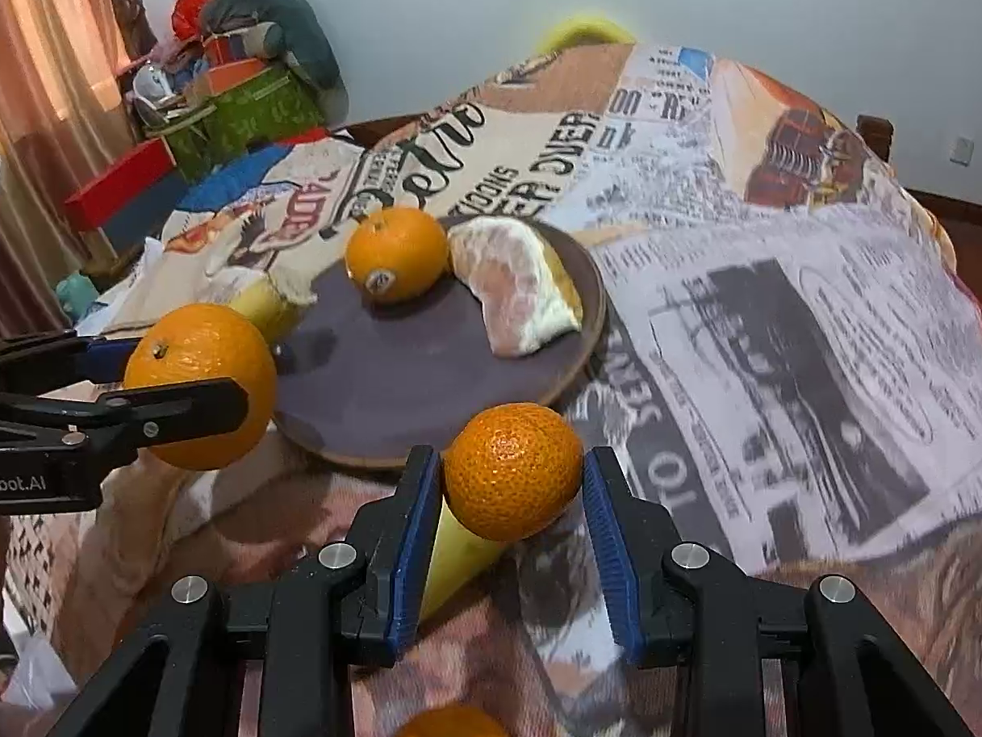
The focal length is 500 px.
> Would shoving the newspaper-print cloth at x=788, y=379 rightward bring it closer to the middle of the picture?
no
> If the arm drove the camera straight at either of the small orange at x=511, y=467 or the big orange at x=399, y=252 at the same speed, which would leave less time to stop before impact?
the small orange
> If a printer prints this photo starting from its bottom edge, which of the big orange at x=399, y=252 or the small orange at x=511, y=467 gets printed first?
the small orange
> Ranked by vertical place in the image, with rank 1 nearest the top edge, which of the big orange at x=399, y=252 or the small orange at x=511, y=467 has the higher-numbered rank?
the small orange
